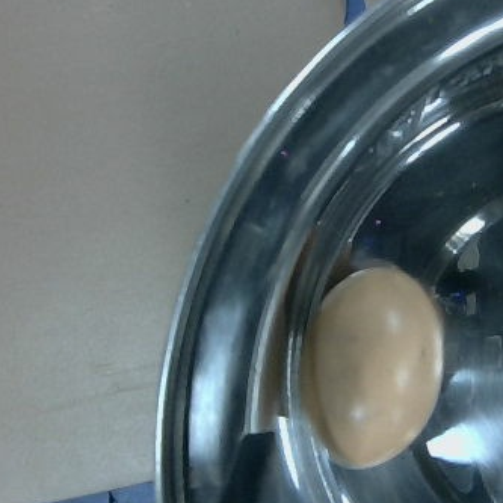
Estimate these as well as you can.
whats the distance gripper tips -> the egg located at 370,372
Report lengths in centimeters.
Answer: 5.6
